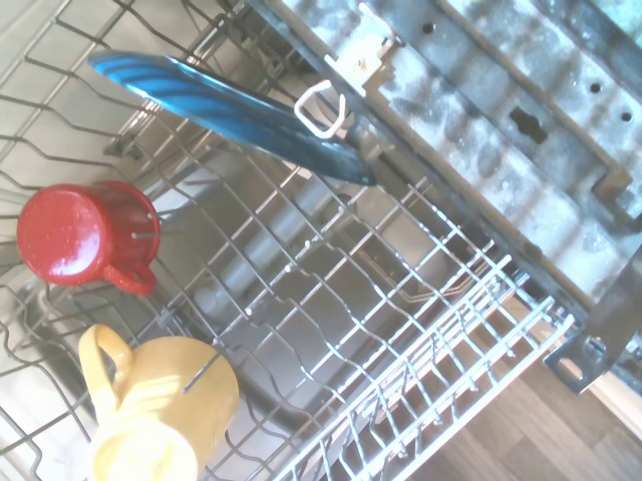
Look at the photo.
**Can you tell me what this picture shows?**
It shows a wire dishwasher rack holding a red cup, a pale yellow mug and a blue dish, with a metal part of the appliance at the upper right.

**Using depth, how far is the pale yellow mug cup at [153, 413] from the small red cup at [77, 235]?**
The distance is about 15.3 cm.

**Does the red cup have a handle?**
Yes, the red cup has a handle.

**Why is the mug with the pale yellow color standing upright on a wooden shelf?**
The pale yellow mug is actually in a metal wire rack, not on a wooden shelf.

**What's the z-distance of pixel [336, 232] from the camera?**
Roughly 56.1 cm from the viewpoint.

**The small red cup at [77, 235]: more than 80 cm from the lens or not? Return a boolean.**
False

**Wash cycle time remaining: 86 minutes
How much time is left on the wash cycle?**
There are 86 minutes left on the wash cycle.

